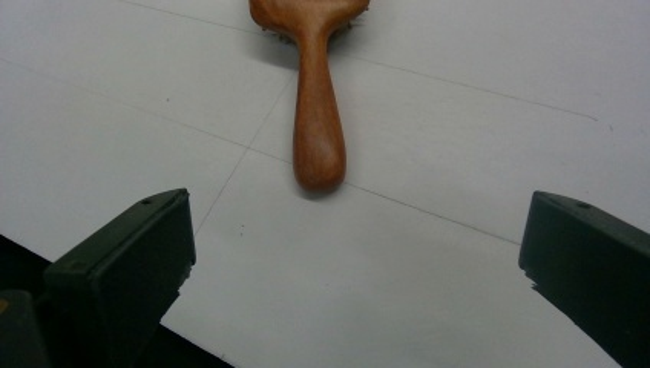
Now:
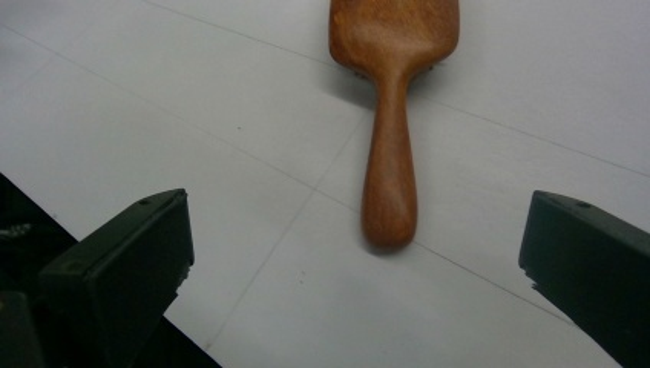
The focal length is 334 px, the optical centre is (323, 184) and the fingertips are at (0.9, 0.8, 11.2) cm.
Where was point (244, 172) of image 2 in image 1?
[176, 140]
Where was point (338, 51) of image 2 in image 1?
[258, 13]
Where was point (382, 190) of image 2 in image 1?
[309, 135]
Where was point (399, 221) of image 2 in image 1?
[328, 161]
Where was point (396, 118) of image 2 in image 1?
[318, 70]
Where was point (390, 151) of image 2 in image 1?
[314, 99]
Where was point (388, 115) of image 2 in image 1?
[310, 68]
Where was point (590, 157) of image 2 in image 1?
[495, 93]
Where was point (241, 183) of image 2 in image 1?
[173, 150]
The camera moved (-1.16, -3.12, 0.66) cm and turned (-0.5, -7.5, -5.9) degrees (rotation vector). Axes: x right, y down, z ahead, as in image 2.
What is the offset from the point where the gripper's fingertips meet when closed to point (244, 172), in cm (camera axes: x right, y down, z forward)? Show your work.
Match in image 1: (176, 140)
Lens distortion: small
Without the rotation = (176, 140) rotated by (0.5, 7.5, 5.9) degrees = (230, 127)
Disparity in y = 127 - 172 = -45 px
Pixels from centre = 127 - 184 = -57 px
Depth = (focal length × move down - pixels from centre × move ahead) / disparity = (334 × (-3.12) - (-57) × 0.66) / (-45) = (-1042.08 - (-37.62)) / (-45) = -1004.46 / (-45) = 22.3 cm
Right of the camera = (x - centre x) × depth / focal length = (244 - 323) × 22.3 / 334 = -5.3 cm
Down from the camera = (y - centre y) × depth / focal length = (172 - 184) × 22.3 / 334 = -0.8 cm
From the fingertips = (right, down, depth) - fingertips = (-5.3, -0.8, 22.3) - (0.9, 0.8, 11.2) = (-6.2, -1.6, 11.1) cm
Would the fingertips close on that exact spot? no
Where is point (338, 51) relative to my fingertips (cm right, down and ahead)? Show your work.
Match in image 1: (258, 13)
Lens distortion: small
Without the rotation = (258, 13) rotated by (0.5, 7.5, 5.9) degrees = (320, 8)
Disparity in y = 8 - 51 = -43 px
Pixels from centre = 8 - 184 = -176 px
Depth = (focal length × move down - pixels from centre × move ahead) / disparity = (334 × (-3.12) - (-176) × 0.66) / (-43) = (-1042.08 - (-116.16)) / (-43) = -925.92 / (-43) = 21.5 cm
Right of the camera = (x - centre x) × depth / focal length = (338 - 323) × 21.5 / 334 = 1.0 cm
Down from the camera = (y - centre y) × depth / focal length = (51 - 184) × 21.5 / 334 = -8.6 cm
From the fingertips = (right, down, depth) - fingertips = (1.0, -8.6, 21.5) - (0.9, 0.8, 11.2) = (0.1, -9.4, 10.3) cm
Would the fingertips close on that exact spot? no
